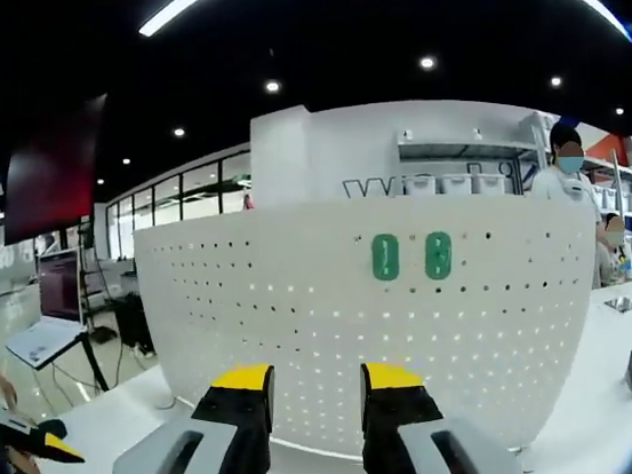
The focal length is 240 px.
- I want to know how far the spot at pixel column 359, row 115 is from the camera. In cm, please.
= 261
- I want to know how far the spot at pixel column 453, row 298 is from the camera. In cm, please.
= 20
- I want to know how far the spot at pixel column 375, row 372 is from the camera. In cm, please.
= 9
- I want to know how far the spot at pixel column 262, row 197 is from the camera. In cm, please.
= 276
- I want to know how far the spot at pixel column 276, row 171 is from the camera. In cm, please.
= 269
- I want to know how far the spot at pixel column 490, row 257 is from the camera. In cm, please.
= 19
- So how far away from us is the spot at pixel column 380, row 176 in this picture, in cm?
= 256
